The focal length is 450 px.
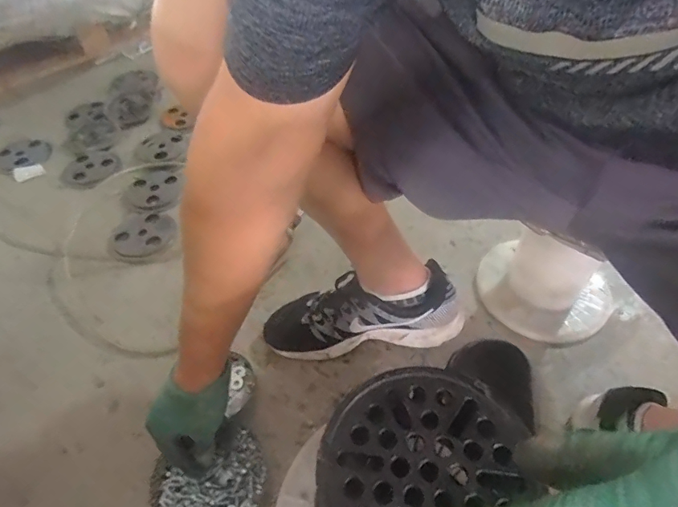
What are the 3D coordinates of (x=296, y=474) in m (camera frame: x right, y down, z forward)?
(-0.034, 0.179, 0.365)

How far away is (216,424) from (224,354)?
88mm

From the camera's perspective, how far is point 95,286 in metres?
0.78

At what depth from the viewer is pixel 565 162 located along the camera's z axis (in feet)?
1.23

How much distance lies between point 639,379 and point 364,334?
0.38 m

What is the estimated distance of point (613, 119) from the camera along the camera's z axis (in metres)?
0.28

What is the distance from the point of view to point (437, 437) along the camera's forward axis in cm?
29.1

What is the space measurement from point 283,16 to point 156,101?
3.274ft

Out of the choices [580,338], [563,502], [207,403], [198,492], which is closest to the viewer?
[563,502]

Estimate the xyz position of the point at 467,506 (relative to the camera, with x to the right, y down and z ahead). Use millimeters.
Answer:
(75, 148, 264)

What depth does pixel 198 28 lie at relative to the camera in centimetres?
39.7

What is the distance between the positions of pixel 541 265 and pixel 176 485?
555 mm

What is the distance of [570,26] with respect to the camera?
214 millimetres

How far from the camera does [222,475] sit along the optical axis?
1.827 feet

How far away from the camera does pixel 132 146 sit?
40.56 inches

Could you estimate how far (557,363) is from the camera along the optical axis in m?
0.64

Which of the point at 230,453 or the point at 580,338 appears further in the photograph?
the point at 580,338

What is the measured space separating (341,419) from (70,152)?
3.305 feet

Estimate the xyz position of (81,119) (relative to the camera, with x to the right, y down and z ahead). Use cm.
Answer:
(-61.9, -32.3, 108.6)

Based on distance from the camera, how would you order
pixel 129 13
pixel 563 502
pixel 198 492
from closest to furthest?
pixel 563 502, pixel 198 492, pixel 129 13

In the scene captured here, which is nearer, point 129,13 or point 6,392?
point 6,392

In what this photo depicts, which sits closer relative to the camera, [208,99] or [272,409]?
[208,99]

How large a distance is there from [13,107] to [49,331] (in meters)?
0.78
